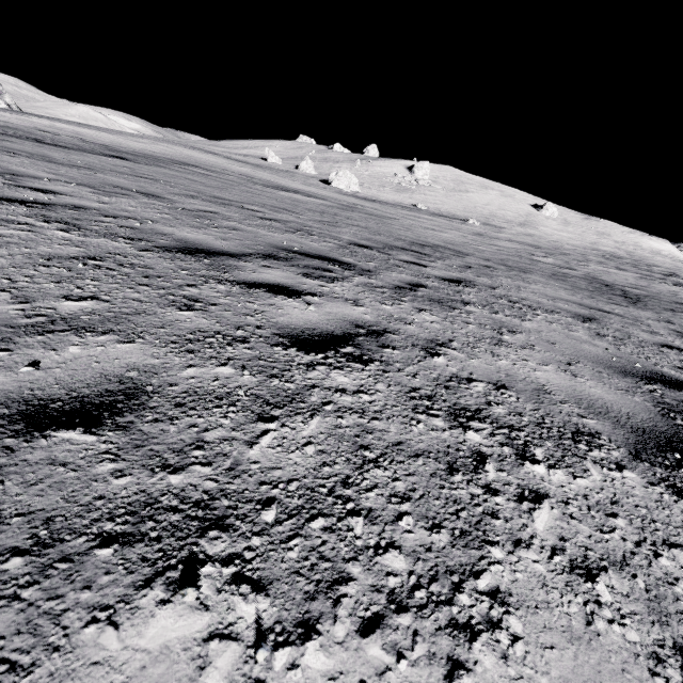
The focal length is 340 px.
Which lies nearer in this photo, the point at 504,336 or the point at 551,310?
the point at 504,336

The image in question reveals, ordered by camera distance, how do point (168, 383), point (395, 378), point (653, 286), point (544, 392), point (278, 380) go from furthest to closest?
point (653, 286) → point (544, 392) → point (395, 378) → point (278, 380) → point (168, 383)

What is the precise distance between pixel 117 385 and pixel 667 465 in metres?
2.79

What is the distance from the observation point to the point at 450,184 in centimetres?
6359

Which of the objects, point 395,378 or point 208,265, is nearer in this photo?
point 395,378

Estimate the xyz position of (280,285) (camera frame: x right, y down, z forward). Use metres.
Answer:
(-0.58, -0.53, 3.21)

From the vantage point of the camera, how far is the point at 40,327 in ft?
5.49

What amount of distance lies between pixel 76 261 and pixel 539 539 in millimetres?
3268

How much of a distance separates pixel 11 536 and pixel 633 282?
78.2 ft

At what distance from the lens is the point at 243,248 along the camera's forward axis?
14.0 ft

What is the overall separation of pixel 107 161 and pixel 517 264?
14108 mm

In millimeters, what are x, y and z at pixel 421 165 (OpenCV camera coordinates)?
(14791, -32659, 63531)

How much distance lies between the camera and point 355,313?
3.00 meters

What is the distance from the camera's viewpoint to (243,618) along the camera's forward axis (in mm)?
788

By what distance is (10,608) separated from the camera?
0.71 metres

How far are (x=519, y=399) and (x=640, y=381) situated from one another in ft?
6.12

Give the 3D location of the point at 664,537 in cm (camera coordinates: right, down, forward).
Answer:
(128, 78, 135)

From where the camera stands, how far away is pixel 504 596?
3.22 feet

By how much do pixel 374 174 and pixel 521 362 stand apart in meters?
64.5

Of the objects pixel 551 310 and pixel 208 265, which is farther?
pixel 551 310

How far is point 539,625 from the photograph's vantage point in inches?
36.6

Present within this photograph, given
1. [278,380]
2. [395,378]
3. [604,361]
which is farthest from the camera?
[604,361]

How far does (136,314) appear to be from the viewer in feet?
6.66
